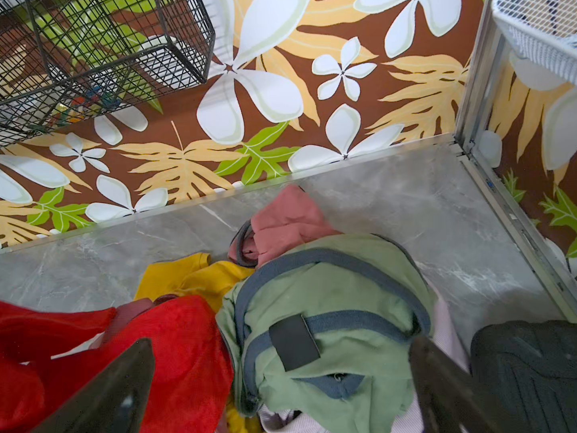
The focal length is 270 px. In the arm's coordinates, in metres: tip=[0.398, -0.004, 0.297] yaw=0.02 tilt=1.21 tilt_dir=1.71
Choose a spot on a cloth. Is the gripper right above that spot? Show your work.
Cloth: at (289, 223)
Where the gripper would land: (341, 413)
Error right in the picture ≈ -0.047 m
Error up in the picture ≈ 0.218 m
Picture right, in the arm's axes = (cos(yaw), sin(yaw)) = (cos(0.02), sin(0.02)) = (1.000, 0.020)
Picture up, in the arm's axes = (-sin(yaw), cos(yaw)) = (-0.020, 1.000)
Move = error right × picture right + error up × picture up = -0.047 × (1.000, 0.020) + 0.218 × (-0.020, 1.000) = (-0.051, 0.217) m
Goal = tip + move = (0.398, -0.004) + (-0.051, 0.217) = (0.347, 0.213) m
Length of the move = √((-0.051)² + 0.217²) = 0.223 m
Lined up (within 0.02 m)? 0.223 ≥ 0.02, so no
